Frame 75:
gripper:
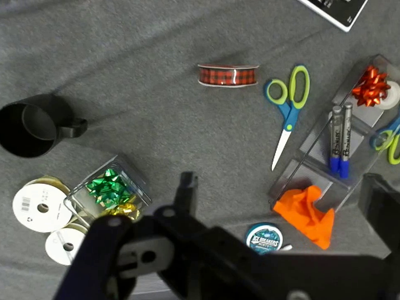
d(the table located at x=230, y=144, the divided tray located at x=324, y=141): 191 millimeters
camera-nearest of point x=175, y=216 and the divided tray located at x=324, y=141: Point x=175, y=216
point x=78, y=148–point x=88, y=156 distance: 22 millimeters
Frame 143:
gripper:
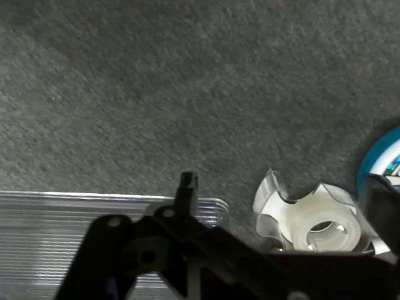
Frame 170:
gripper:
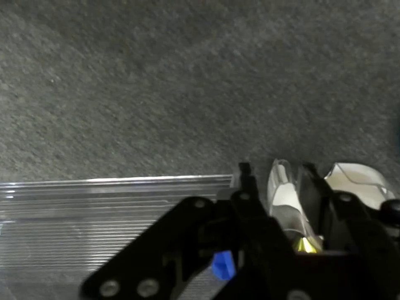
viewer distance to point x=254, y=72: 156 millimeters
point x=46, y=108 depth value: 179 millimeters
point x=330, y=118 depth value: 165 millimeters
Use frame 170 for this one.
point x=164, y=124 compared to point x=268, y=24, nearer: Point x=268, y=24
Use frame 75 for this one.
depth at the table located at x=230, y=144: 585 millimeters
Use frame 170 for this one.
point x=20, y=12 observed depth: 153 millimeters
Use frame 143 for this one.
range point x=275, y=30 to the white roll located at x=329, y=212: 120 millimeters
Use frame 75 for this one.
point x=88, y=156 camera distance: 578 millimeters
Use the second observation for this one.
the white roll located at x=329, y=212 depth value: 196 millimeters
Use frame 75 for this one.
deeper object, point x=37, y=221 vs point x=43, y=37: Point x=37, y=221
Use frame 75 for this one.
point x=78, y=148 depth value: 573 millimeters
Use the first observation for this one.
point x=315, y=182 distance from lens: 618 millimeters
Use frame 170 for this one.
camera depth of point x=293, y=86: 158 millimeters
